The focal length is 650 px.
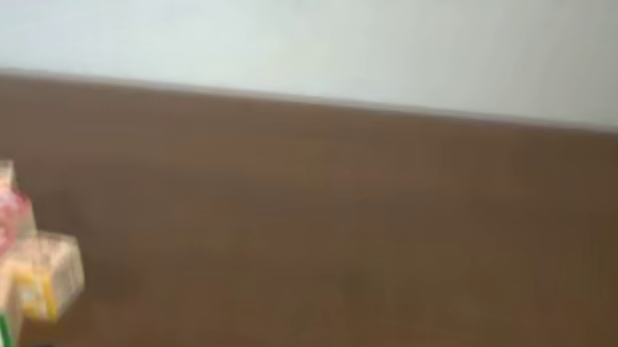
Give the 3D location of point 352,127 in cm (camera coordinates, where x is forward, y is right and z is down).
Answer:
(60.2, 4.2, -4.3)

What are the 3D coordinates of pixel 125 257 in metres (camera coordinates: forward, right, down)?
(0.420, -0.112, 0.052)

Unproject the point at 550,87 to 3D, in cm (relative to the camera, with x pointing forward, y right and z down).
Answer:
(60.9, 23.6, -8.4)

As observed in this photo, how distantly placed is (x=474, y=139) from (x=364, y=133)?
102mm

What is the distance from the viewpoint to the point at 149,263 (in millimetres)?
417

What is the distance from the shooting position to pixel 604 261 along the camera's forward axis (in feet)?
1.414

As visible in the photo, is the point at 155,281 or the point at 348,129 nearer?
the point at 155,281

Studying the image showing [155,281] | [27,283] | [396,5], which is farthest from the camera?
[396,5]

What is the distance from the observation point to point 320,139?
574mm

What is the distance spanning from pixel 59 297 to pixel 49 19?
14.36 inches

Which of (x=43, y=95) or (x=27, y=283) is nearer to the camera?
(x=27, y=283)

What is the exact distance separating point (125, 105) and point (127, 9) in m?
0.093

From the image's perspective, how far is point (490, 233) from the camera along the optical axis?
45.6 cm

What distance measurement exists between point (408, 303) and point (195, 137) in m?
0.260

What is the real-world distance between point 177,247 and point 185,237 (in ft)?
0.036

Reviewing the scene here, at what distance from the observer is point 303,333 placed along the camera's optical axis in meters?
0.366

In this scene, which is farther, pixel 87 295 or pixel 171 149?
pixel 171 149

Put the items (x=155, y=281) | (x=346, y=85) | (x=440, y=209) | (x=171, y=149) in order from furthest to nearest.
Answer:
1. (x=346, y=85)
2. (x=171, y=149)
3. (x=440, y=209)
4. (x=155, y=281)

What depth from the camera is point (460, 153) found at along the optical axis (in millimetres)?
562

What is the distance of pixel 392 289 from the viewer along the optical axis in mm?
400

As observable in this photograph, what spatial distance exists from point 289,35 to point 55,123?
0.220 m

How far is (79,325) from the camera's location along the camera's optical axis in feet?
1.208

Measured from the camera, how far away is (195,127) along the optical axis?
0.588m
